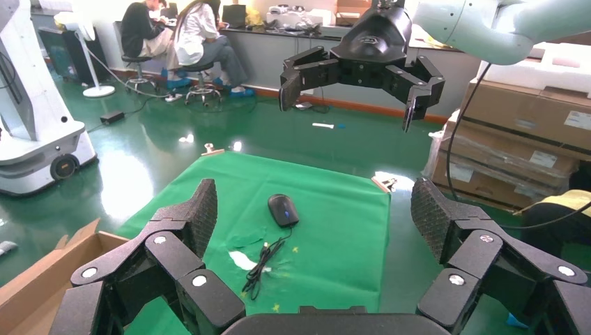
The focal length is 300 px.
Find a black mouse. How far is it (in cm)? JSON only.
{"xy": [284, 210], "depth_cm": 72.2}
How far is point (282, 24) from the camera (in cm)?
307.0
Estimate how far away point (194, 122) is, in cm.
262.8
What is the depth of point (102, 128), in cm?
241.3
